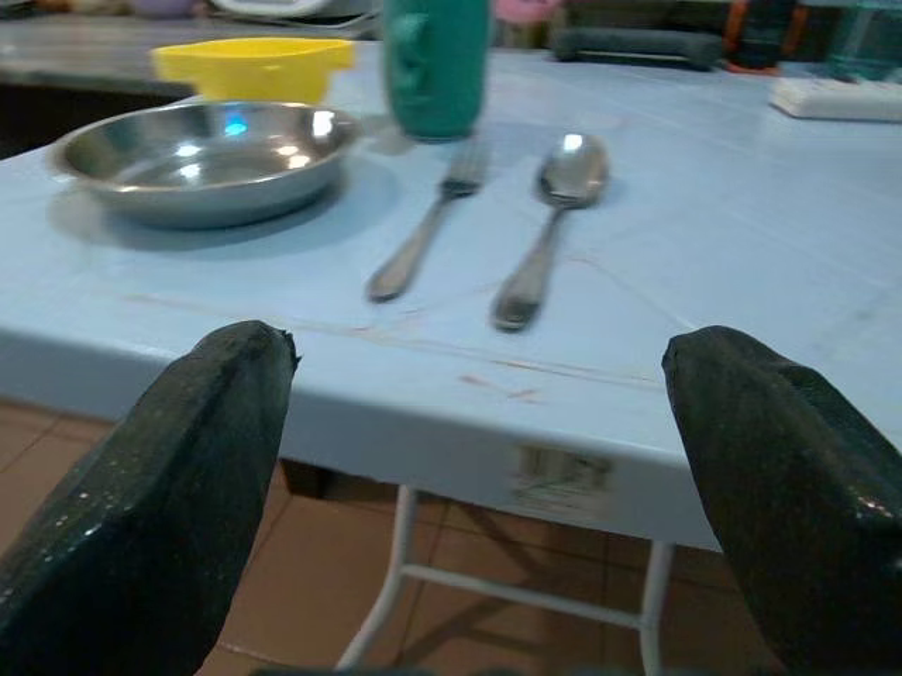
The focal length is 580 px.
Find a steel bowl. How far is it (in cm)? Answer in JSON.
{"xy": [227, 162], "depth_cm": 35.8}
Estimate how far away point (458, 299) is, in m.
0.237
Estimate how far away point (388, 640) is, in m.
0.837
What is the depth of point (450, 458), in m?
0.183
